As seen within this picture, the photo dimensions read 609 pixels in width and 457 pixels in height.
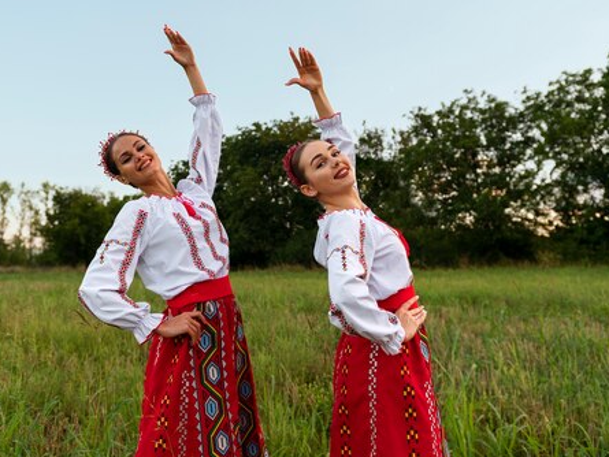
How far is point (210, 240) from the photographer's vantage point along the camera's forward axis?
7.94 feet

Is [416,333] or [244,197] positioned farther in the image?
[244,197]

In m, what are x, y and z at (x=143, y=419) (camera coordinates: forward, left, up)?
(2.29, 0.69, -0.82)

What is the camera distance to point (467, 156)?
28.4 meters

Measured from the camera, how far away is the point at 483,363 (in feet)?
14.9

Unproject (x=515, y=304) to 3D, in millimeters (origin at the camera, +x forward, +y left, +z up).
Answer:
(8536, -3329, -1195)

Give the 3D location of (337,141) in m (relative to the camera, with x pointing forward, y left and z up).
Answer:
(2.56, -0.16, 0.42)

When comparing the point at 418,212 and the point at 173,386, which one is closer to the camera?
the point at 173,386

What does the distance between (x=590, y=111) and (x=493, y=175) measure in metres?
5.23

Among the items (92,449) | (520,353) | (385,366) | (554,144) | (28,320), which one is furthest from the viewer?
(554,144)

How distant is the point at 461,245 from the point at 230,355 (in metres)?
26.2

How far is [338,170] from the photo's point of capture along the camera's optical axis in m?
2.23

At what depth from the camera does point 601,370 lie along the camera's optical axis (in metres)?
4.13

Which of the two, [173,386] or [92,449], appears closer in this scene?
[173,386]

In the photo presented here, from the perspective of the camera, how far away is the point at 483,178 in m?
27.6

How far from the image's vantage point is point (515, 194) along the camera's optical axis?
26.6 metres

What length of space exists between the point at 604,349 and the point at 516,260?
22.6 meters

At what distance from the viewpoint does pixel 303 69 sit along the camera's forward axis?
270 cm

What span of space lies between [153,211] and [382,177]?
29.8 m

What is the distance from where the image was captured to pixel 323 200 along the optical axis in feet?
7.53

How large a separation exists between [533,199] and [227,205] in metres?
16.8

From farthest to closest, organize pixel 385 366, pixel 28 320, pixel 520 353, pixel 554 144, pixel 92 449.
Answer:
pixel 554 144 > pixel 28 320 > pixel 520 353 > pixel 92 449 > pixel 385 366

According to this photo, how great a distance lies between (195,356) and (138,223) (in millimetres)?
625
